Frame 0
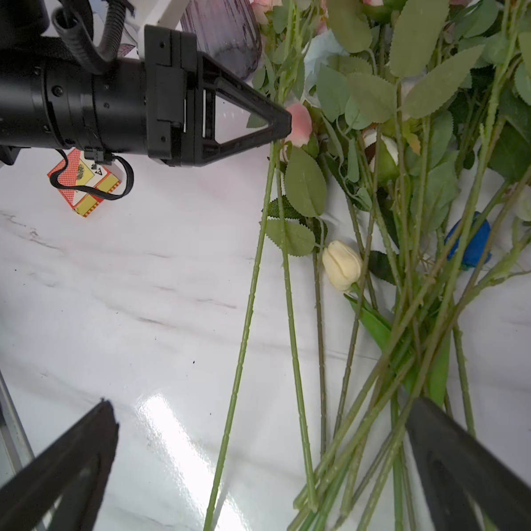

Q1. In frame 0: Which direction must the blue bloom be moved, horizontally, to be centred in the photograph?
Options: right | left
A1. left

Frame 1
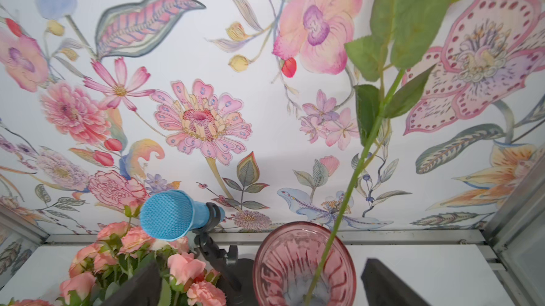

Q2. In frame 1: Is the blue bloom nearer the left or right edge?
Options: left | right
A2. left

